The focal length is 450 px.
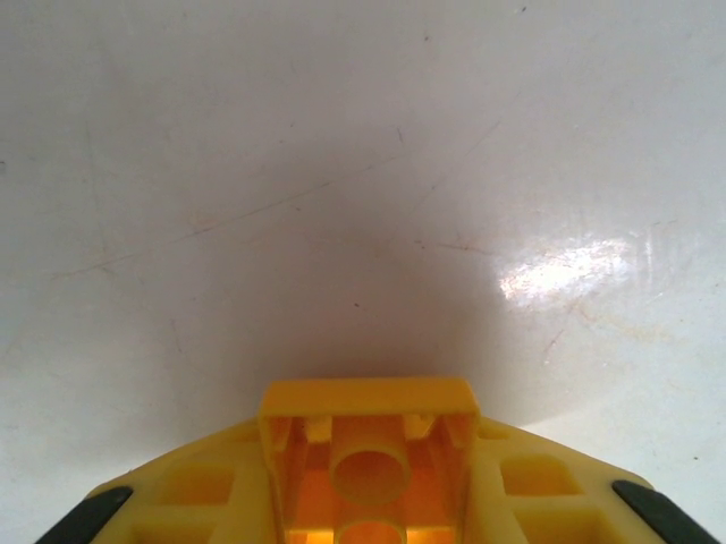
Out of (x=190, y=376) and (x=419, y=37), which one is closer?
(x=419, y=37)

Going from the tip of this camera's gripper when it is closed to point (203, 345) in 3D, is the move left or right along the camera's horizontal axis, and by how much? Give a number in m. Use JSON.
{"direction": "left", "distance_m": 0.031}

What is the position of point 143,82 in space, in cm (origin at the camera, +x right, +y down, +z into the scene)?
(-3.2, -2.7, 6.4)

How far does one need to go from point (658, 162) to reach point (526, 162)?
2.2 centimetres

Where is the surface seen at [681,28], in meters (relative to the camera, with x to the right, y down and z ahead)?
(0.046, -0.035, 0.064)

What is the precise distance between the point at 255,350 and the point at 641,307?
7.3cm

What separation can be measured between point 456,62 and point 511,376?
0.194 feet

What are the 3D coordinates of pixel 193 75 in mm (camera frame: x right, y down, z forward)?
(-24, -28, 64)

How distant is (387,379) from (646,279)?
0.05 meters

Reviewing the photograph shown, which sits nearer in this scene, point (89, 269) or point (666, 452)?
point (89, 269)

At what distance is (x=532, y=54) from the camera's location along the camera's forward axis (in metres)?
0.07

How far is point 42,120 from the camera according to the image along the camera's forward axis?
6.5 centimetres

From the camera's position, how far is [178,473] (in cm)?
6.6

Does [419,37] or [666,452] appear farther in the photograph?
[666,452]

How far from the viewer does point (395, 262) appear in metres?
0.08

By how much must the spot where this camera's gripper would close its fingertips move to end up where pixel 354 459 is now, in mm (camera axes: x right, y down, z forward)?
(-3, -4, -22)

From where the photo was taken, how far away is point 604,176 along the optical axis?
7.3cm

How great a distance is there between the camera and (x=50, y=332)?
0.08 meters

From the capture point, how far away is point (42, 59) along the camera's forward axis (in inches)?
2.44

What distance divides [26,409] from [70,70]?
0.214ft

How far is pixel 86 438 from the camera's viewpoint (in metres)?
0.09

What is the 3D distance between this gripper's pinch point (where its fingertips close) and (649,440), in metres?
0.06

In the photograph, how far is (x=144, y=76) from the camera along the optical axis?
0.208ft
